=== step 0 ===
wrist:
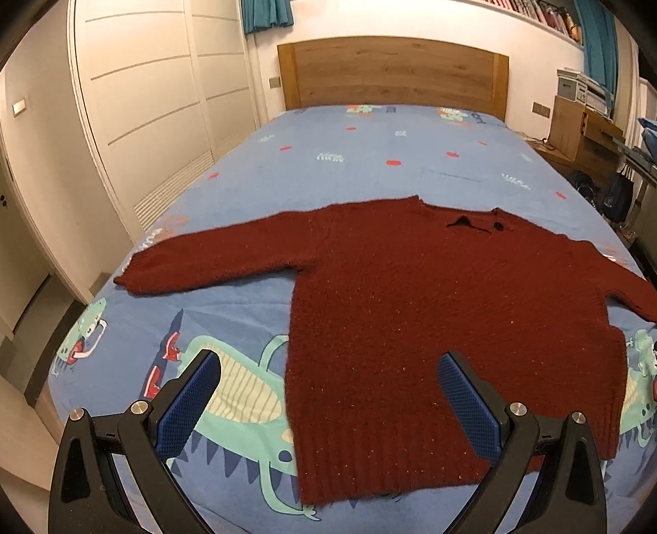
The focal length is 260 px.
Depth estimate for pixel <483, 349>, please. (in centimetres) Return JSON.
{"value_cm": 22.9}

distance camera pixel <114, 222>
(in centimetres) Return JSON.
{"value_cm": 73.7}

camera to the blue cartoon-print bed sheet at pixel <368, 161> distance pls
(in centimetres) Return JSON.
{"value_cm": 63.3}

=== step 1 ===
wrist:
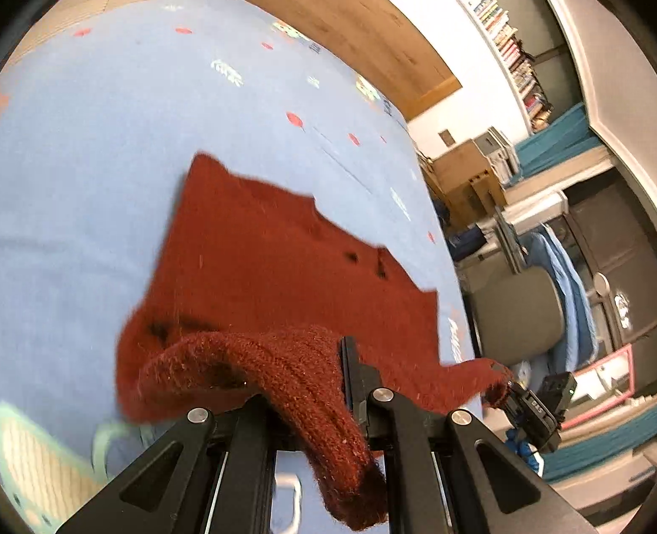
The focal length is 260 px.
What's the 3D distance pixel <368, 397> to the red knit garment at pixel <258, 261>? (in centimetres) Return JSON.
{"value_cm": 21.7}

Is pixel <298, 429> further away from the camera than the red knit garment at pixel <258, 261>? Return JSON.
{"value": false}

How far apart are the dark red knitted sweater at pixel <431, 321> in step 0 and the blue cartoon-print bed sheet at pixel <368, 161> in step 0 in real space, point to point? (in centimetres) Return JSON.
{"value_cm": 49.9}

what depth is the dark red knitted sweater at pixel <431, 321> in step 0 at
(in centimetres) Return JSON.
{"value_cm": 26.4}

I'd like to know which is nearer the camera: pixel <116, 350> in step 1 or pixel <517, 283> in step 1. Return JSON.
{"value": "pixel <116, 350> in step 1"}

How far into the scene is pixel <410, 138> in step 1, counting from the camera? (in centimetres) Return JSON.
{"value_cm": 135.8}

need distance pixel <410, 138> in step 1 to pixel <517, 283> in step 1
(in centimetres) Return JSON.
{"value_cm": 100.5}

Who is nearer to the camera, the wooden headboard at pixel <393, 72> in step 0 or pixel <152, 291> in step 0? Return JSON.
{"value": "pixel <152, 291> in step 0"}

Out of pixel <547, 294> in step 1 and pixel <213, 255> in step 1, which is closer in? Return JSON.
{"value": "pixel <213, 255> in step 1"}

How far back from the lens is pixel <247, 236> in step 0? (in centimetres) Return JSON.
{"value_cm": 41.7}

